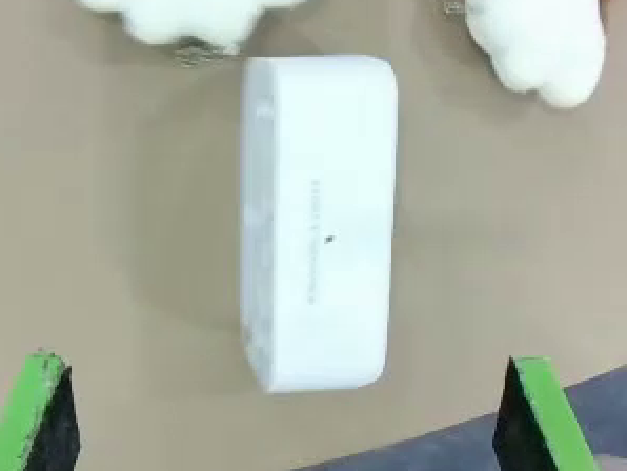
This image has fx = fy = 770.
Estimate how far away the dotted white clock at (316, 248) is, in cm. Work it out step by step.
Real size ≈ 13.0 cm
Edge pixels: (314, 390), (320, 58)
Size in the image = √((320 − 314)² + (390 − 58)²) = 332 px
Distance = focal length × real size ÷ size in the image = 770 × 13.0 ÷ 332 = 30.2 cm
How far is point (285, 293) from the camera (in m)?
0.285
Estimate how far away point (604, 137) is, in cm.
39.5
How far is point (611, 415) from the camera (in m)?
1.560
